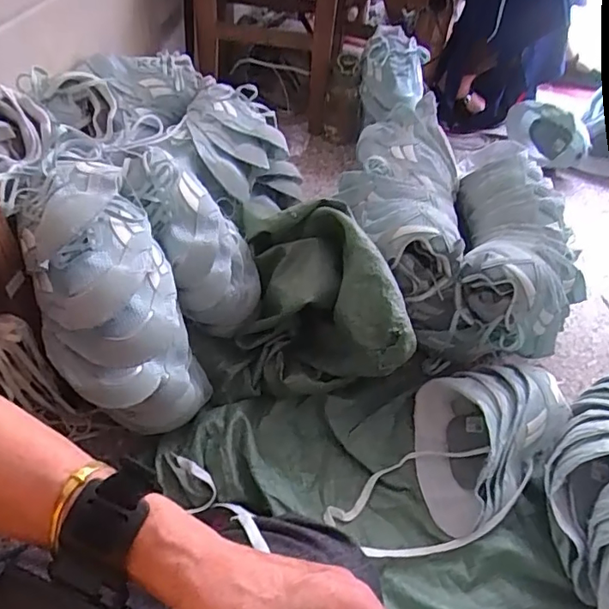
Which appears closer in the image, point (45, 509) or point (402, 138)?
point (45, 509)

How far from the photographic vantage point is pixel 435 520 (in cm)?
79.1

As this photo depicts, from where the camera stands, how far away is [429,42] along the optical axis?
147.5 centimetres

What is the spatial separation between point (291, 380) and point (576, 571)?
0.481m

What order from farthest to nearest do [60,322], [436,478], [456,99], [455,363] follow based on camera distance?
[456,99] > [455,363] > [436,478] > [60,322]

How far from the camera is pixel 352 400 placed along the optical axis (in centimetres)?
90.2

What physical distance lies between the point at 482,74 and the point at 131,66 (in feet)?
3.144

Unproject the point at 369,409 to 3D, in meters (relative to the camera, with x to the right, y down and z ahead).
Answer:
(0.111, 0.179, 0.912)

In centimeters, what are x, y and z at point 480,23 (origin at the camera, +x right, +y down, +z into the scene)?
(46.0, -73.4, 139.5)

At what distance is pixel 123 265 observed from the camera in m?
0.619

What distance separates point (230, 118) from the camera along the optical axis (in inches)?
39.92

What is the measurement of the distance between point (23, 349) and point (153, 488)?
48.3 centimetres

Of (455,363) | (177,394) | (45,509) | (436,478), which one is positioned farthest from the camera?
(455,363)

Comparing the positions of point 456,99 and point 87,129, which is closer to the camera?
point 87,129

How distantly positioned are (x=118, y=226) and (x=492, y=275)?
52.9 cm

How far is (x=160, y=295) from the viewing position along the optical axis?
68.8cm

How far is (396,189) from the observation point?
0.924m

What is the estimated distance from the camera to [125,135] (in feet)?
2.980

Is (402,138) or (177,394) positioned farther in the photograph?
(402,138)

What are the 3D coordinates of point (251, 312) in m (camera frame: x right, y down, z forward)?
(-0.092, 0.014, 0.931)

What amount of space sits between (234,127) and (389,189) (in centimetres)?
32.6

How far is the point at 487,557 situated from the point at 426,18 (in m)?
1.289

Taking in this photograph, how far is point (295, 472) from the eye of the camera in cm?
84.9
